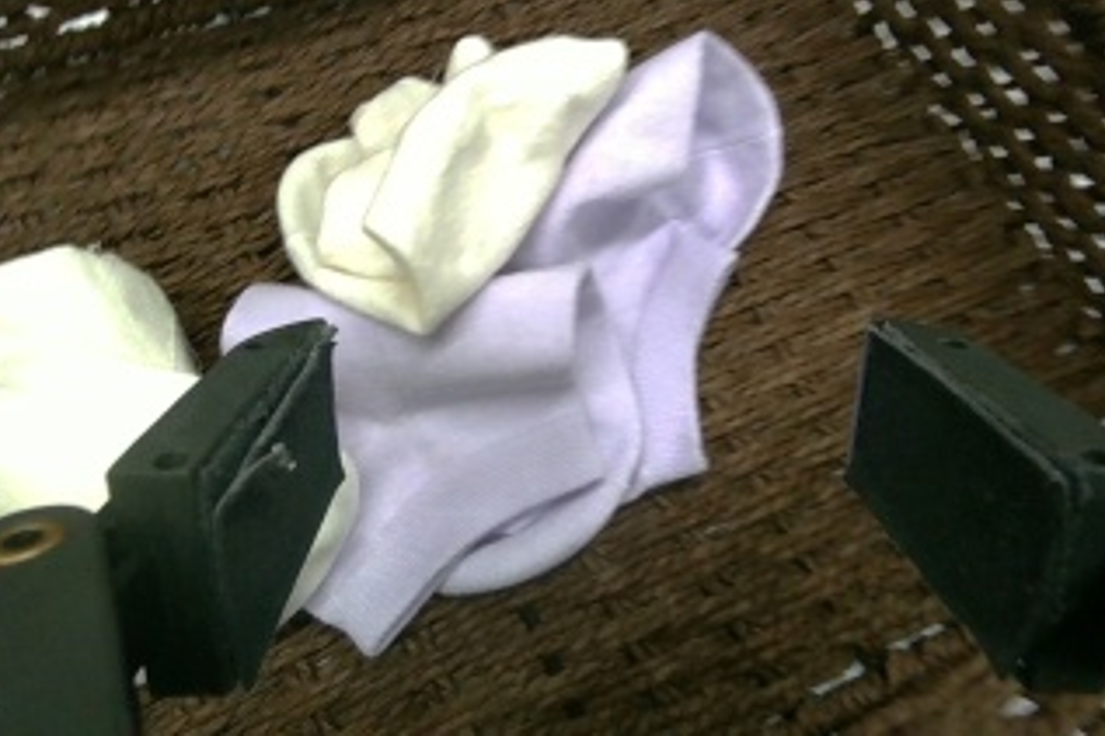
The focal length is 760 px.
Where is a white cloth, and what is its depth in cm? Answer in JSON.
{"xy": [413, 200], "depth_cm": 15.0}
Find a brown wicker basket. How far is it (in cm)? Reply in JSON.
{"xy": [74, 64], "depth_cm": 22.2}
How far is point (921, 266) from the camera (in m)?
0.227
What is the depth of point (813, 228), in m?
0.229
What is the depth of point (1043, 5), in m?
0.198
